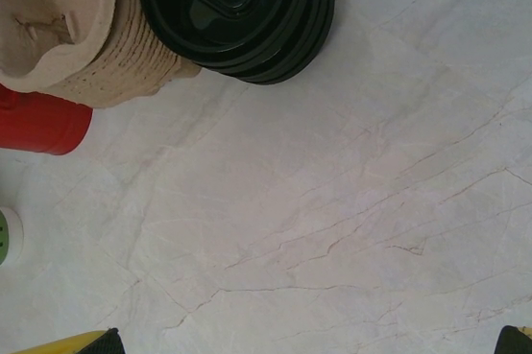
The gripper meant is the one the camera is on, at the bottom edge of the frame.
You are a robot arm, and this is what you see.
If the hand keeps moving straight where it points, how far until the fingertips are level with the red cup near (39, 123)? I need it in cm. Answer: 23.1 centimeters.
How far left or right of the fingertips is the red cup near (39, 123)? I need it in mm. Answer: Left 215 millimeters.
